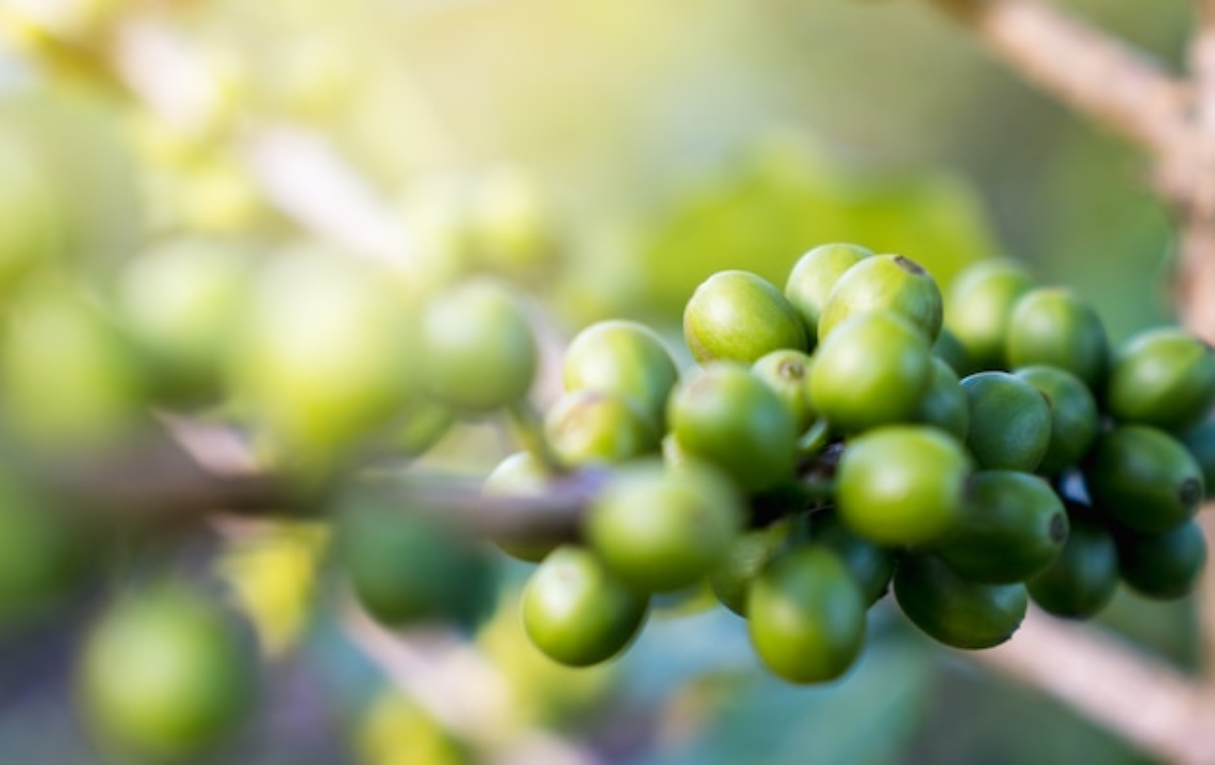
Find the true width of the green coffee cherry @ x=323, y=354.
1.2 cm.
